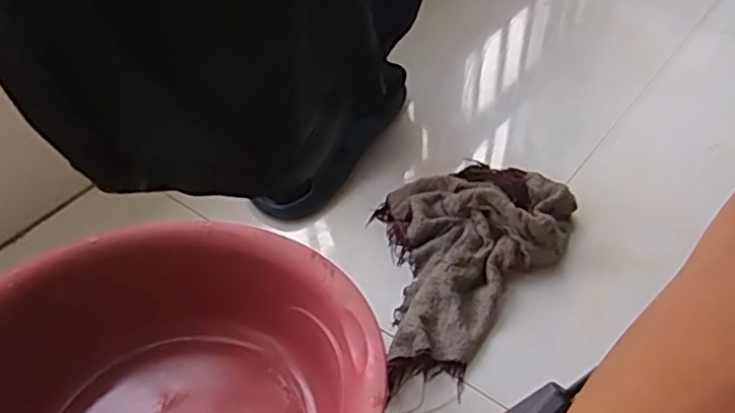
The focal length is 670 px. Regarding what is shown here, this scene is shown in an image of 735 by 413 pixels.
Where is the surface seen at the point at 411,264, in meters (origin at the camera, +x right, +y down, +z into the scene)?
(0.052, 0.067, 0.768)

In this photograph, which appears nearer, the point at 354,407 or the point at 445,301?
the point at 354,407

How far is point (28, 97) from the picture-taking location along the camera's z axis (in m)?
0.316

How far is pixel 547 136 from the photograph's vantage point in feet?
6.449

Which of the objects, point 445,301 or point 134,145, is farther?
point 445,301

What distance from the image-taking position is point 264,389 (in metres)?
0.658

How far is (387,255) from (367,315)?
207mm

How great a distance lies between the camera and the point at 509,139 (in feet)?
6.553

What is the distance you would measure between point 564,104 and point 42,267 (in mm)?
1620

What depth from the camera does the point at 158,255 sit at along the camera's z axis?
2.222 feet

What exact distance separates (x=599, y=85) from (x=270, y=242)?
5.030 ft

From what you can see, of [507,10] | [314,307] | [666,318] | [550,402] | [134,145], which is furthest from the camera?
[507,10]

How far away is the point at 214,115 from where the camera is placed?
310mm

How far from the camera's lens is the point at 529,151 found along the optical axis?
197.1 cm

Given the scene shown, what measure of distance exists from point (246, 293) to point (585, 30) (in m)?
1.615

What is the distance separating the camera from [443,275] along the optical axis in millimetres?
716

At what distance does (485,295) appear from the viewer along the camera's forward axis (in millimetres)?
716

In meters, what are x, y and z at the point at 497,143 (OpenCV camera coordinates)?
(0.392, -0.186, 1.997)

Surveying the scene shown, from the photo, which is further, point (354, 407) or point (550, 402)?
point (354, 407)

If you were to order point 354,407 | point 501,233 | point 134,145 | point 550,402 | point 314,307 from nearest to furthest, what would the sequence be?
1. point 550,402
2. point 134,145
3. point 354,407
4. point 314,307
5. point 501,233

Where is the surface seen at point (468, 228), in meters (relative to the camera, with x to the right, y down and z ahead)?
(0.115, 0.025, 0.748)

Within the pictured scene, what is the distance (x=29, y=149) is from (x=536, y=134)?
4.758 ft

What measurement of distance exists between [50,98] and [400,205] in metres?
0.514
